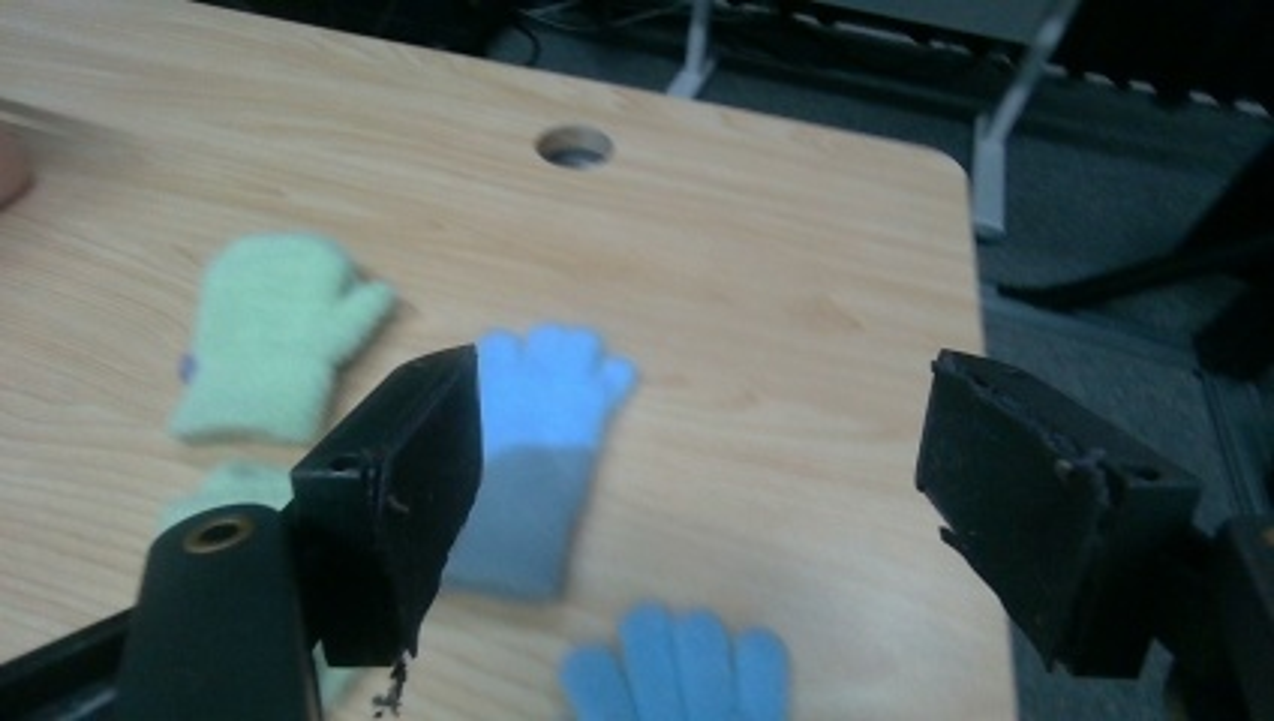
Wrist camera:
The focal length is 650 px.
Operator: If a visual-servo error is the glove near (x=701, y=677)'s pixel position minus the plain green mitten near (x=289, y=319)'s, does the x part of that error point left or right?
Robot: Right.
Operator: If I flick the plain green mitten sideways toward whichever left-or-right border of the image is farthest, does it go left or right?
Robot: Right.
